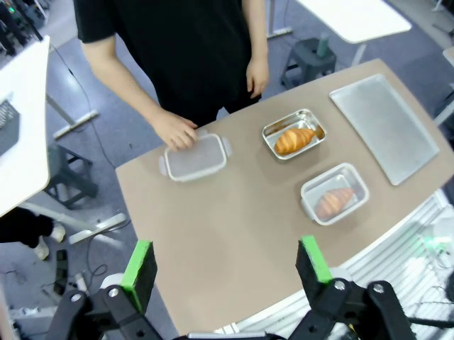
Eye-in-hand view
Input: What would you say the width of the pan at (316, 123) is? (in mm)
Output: Roughly 127 millimeters.
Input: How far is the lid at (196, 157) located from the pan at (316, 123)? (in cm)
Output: Roughly 39.9 centimeters.
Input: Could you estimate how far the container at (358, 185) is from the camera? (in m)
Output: Roughly 0.698 meters.
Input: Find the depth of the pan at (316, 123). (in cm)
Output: Roughly 78.9 centimeters.
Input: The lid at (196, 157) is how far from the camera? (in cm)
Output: Roughly 78.9 centimeters.
